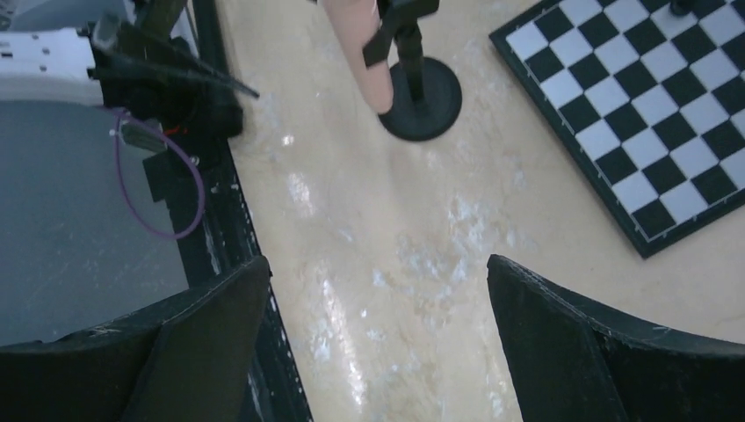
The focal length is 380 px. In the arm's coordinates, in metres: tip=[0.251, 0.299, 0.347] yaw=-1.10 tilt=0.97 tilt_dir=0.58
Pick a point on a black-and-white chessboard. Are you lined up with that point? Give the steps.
Black-and-white chessboard: pixel (627, 69)
Where the gripper would land, going straight down: (418, 275)
Offset right in the image ≈ 0.245 m
Offset up in the image ≈ 0.232 m
Image right, in the arm's axes = (cos(yaw), sin(yaw)) = (cos(-1.10), sin(-1.10)) = (0.454, -0.891)
Image up, in the arm's axes = (-sin(yaw), cos(yaw)) = (0.891, 0.454)
Move = offset right × image right + offset up × image up = 0.245 × (0.454, -0.891) + 0.232 × (0.891, 0.454) = (0.318, -0.113) m
Goal = tip + move = (0.251, 0.299) + (0.318, -0.113) = (0.569, 0.186) m
Distance to move = √(0.318² + (-0.113)²) = 0.337 m
Lined up (within 0.02 m)? 0.337 ≥ 0.02, so no
